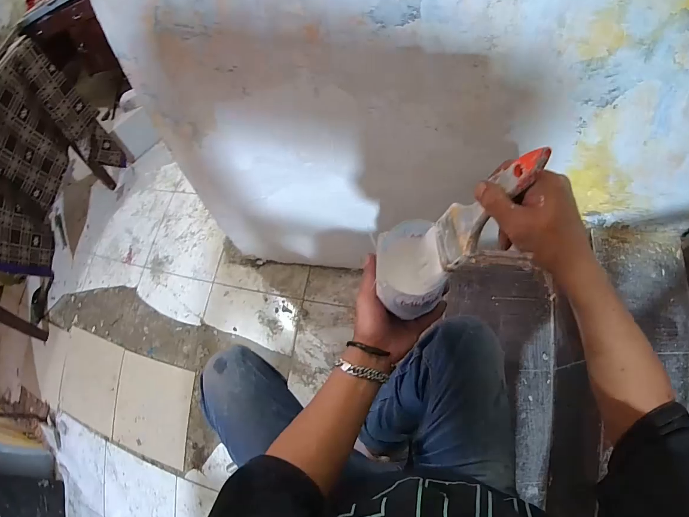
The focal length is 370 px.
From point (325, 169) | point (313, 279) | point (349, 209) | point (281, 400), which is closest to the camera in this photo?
point (281, 400)

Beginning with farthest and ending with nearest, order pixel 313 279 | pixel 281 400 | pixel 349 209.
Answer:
1. pixel 313 279
2. pixel 349 209
3. pixel 281 400

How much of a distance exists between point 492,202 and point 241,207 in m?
0.68

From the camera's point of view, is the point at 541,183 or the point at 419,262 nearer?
the point at 541,183

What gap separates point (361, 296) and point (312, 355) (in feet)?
1.95

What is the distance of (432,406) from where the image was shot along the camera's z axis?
0.53 meters

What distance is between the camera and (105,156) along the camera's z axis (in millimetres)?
1218

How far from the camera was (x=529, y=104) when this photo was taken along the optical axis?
0.39 meters

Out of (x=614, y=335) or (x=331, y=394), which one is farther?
(x=331, y=394)

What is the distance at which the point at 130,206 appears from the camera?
1.30m

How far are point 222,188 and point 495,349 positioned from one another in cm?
63.8

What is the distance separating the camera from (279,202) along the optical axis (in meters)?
0.80

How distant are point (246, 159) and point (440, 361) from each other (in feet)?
1.61

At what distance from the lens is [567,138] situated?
42.6 cm

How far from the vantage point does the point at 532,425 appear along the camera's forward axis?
62.8 cm

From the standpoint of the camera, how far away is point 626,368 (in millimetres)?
247

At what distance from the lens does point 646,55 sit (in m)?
0.26

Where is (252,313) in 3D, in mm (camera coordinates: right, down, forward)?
(-273, 158, 1045)

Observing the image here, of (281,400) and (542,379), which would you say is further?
(542,379)

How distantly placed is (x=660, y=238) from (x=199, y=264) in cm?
127.3

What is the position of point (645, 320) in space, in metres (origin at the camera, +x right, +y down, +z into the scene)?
(0.535, 0.124, 0.495)

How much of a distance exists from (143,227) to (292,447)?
1158 millimetres

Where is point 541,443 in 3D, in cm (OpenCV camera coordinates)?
(38.3, 39.1, 60.7)
